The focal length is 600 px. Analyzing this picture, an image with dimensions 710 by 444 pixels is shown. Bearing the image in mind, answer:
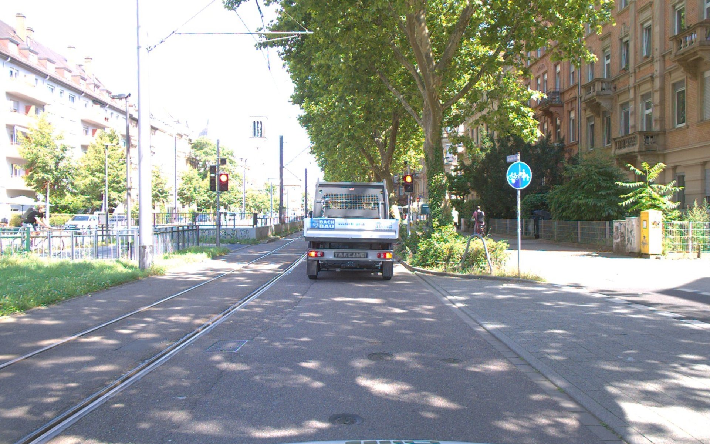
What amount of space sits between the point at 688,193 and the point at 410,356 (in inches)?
972

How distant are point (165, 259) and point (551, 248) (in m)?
14.3

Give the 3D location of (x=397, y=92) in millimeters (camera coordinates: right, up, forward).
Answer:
(1662, 5450, 27157)

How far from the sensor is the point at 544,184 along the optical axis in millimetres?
37009

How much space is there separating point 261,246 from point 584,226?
14.7 m

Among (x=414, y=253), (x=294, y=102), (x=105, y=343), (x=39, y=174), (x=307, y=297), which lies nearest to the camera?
(x=105, y=343)

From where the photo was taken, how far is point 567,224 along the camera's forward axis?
87.7 ft

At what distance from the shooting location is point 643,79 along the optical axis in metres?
29.7

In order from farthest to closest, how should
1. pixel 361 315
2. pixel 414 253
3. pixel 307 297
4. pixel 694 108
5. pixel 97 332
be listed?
pixel 694 108
pixel 414 253
pixel 307 297
pixel 361 315
pixel 97 332

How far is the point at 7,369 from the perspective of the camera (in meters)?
5.93

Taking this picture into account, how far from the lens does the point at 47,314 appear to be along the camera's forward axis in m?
9.04

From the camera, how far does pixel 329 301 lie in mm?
10633

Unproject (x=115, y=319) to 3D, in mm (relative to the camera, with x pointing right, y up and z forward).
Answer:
(-3556, -1403, 8665)

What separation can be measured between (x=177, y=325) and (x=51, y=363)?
2.22 meters

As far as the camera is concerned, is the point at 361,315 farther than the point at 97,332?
Yes

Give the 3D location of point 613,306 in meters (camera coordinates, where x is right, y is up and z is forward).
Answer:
(4.05, -1.34, 9.57)

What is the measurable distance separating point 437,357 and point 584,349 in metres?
1.72

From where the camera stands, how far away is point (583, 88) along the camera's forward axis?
35.6m

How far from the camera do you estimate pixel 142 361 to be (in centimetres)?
617

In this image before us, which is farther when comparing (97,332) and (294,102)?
(294,102)

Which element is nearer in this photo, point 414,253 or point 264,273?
point 264,273

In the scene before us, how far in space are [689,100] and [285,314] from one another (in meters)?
24.2

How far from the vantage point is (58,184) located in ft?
151
